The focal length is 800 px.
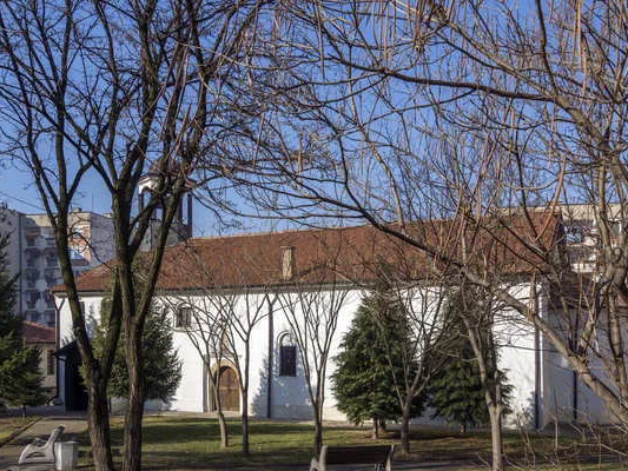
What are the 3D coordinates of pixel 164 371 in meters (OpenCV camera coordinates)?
(-6.27, 5.70, 33.58)

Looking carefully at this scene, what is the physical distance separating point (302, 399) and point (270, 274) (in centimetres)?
1469

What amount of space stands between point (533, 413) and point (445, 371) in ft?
16.0

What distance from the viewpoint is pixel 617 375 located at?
3544mm

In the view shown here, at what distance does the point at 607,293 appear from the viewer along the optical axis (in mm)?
3732

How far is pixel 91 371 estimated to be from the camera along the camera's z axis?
1085cm

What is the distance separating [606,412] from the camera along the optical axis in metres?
3.98

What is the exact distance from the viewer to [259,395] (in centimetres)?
3644

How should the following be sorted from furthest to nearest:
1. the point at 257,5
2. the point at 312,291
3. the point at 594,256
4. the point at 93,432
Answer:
the point at 312,291
the point at 93,432
the point at 594,256
the point at 257,5

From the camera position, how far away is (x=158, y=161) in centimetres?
527

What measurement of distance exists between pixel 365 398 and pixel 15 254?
197 feet

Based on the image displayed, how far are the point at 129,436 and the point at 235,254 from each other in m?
16.7

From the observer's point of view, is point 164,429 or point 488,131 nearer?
point 488,131

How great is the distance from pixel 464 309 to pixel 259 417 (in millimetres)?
31584

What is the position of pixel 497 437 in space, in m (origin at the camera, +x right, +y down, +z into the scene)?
(2.85, 3.13, 12.49)

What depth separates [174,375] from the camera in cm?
3415

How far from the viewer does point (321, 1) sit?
143 inches

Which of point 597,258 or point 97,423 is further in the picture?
point 97,423

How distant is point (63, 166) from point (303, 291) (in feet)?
35.8

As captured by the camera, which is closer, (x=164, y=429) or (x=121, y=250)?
(x=121, y=250)

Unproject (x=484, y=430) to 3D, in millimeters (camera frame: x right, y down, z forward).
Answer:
(6091, 6954, 28734)

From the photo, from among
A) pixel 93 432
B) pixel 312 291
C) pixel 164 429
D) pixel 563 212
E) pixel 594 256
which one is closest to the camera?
pixel 594 256

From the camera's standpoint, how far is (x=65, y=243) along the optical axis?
1161 cm
